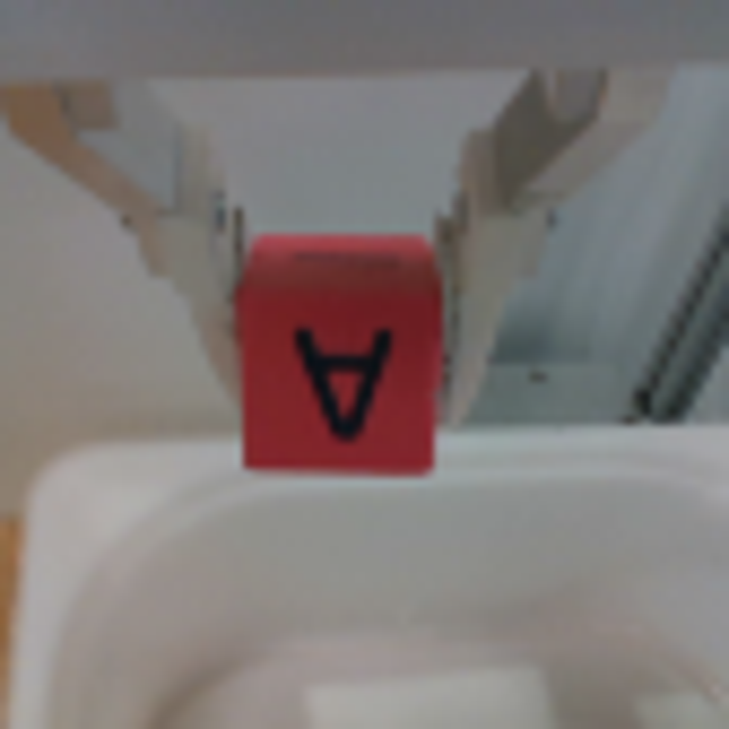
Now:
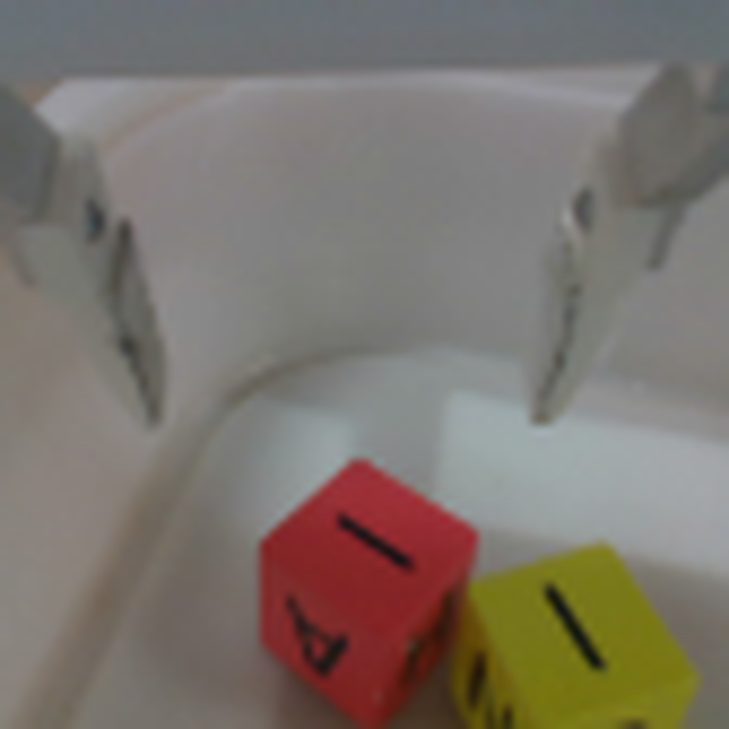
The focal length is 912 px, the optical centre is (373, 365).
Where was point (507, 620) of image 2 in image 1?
out of view
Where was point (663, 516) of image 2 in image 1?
out of view
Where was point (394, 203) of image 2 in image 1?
[247, 576]
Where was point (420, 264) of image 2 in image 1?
[269, 604]
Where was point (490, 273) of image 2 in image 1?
[321, 594]
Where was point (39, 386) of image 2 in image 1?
out of view
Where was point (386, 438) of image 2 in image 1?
out of view
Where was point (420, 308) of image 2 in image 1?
[271, 629]
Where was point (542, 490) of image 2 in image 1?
out of view
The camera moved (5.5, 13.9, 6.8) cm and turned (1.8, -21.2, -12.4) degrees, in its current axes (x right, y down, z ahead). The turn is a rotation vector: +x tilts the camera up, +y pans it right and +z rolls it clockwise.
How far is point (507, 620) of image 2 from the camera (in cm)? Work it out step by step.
Match in image 1: out of view, so can't triangulate
Depth by eye ≈ 18.5 cm
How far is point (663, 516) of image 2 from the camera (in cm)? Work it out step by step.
Match in image 1: out of view, so can't triangulate
Depth by eye ≈ 25.4 cm
